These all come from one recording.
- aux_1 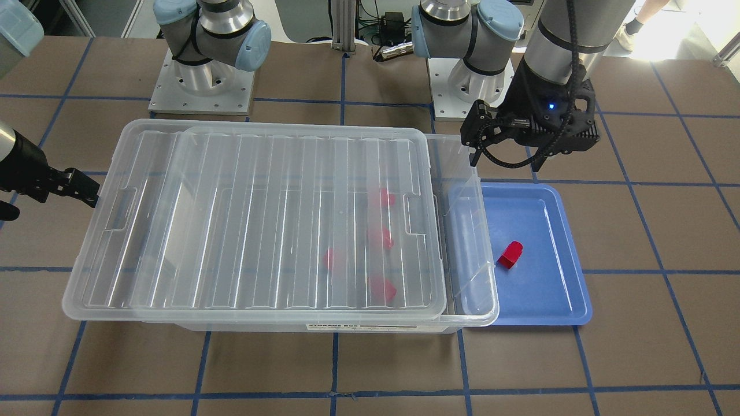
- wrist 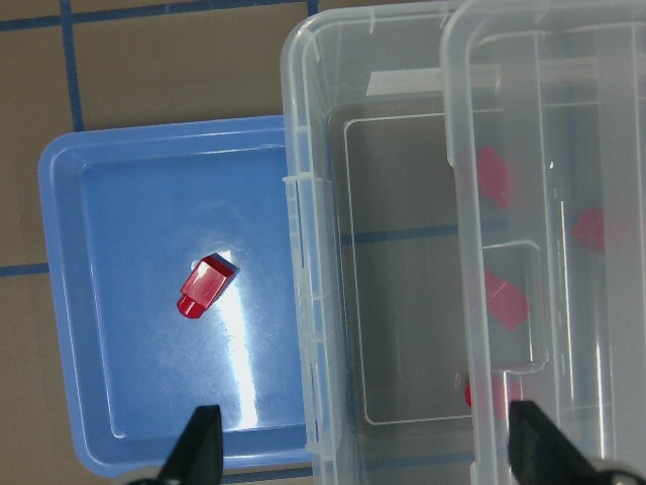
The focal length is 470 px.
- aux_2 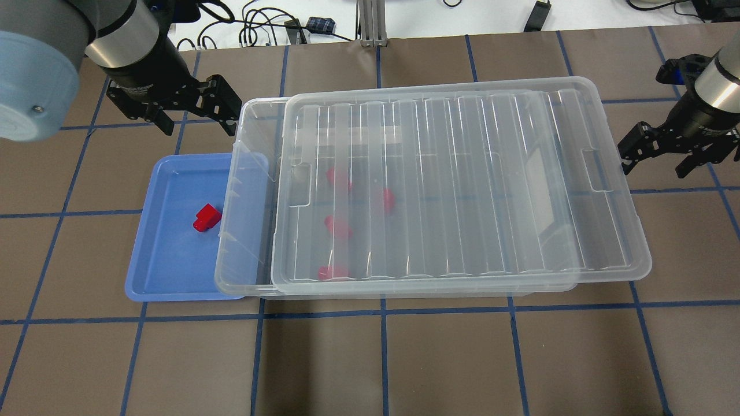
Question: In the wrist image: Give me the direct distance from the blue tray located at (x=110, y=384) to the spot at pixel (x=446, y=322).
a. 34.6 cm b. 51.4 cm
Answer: a

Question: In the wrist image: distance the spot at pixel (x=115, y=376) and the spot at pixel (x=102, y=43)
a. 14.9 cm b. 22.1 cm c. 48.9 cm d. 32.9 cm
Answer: d

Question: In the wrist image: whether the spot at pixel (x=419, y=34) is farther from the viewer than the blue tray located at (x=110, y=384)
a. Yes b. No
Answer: b

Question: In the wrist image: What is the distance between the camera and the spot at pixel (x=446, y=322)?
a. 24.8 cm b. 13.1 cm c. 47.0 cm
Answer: c

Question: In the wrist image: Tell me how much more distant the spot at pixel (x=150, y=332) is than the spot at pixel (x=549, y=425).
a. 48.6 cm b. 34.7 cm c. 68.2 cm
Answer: b

